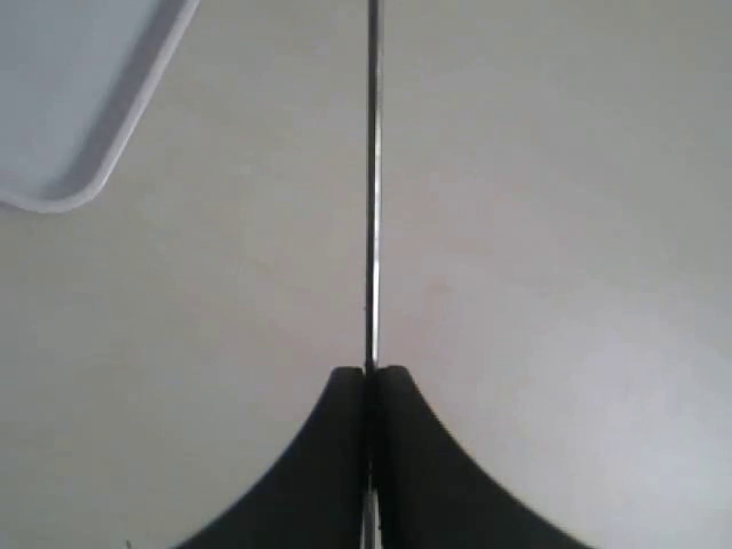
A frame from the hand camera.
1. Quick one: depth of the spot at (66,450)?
Estimated at 0.294 meters.
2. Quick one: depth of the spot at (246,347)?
Estimated at 0.322 meters.
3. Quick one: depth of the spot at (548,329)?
Estimated at 0.380 meters.
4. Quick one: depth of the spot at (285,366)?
Estimated at 0.328 meters.
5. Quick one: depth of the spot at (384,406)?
Estimated at 0.099 meters.
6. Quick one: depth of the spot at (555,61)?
Estimated at 0.390 meters.
